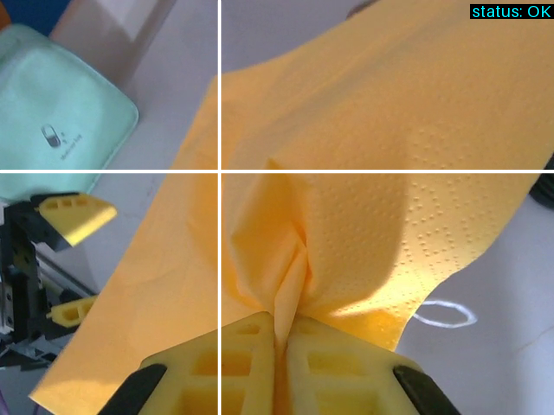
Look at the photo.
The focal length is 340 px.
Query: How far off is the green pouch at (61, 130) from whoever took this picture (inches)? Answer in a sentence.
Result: It's 21.6 inches away.
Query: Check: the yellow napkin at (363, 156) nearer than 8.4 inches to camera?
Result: Yep.
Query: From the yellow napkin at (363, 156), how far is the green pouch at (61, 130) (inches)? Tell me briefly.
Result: Roughly 23.8 inches in a straight line.
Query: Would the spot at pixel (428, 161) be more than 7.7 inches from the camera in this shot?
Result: Nope.
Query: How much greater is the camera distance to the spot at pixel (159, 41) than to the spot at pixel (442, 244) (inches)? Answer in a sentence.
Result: My estimate is 24.8 inches.
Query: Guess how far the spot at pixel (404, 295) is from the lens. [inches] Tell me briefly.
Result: About 3.8 inches from the camera.
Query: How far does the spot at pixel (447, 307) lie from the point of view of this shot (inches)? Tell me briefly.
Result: Somewhere near 16.4 inches.
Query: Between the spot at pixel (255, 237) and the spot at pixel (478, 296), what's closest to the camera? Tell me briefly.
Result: The spot at pixel (255, 237), it seems.
